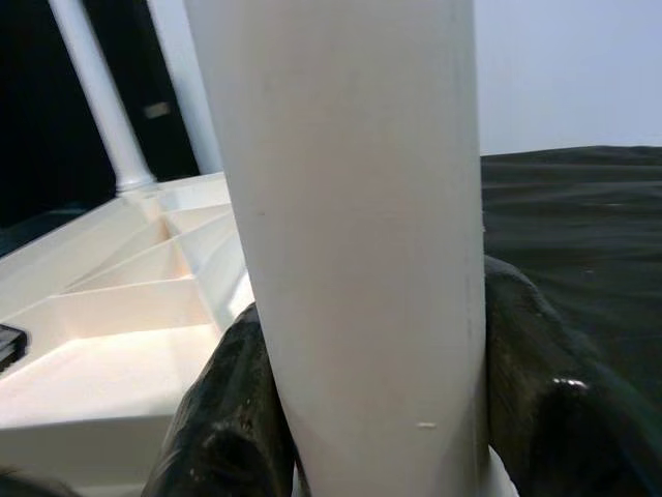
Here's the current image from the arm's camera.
Q1. From this vantage point, how far off is the surface at [464, 304] in cm?
A1. approx. 6 cm

Q2. Give me the range from the camera to the surface at [377, 342]. [cm]
A2. approx. 6 cm

Q3. How far apart, point to point, are the surface at [250, 358] and the surface at [464, 304] in cm?
A3. approx. 3 cm

Q4. How far is the surface at [283, 430] from where the picture was taken in cm?
A4. approx. 7 cm

